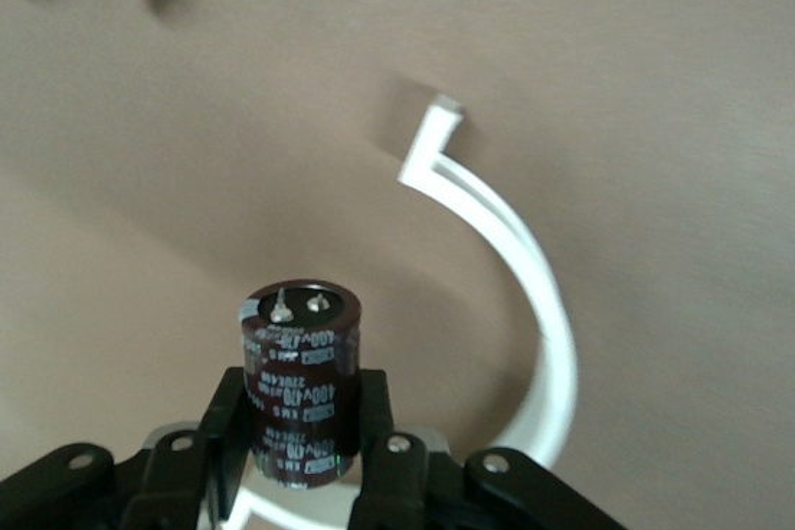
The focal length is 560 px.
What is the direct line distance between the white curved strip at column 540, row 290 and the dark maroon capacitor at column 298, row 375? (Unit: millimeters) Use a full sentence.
From the white curved strip at column 540, row 290 to the dark maroon capacitor at column 298, row 375 it is 85 millimeters.
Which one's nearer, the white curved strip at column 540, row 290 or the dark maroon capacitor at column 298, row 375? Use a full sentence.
Between the white curved strip at column 540, row 290 and the dark maroon capacitor at column 298, row 375, the one that comes first in depth is the dark maroon capacitor.
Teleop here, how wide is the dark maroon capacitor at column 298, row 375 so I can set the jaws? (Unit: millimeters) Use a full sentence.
The real width of the dark maroon capacitor at column 298, row 375 is roughly 28 millimeters.
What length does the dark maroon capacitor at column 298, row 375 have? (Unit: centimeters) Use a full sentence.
Along its longest axis, the dark maroon capacitor at column 298, row 375 measures 5.2 centimeters.
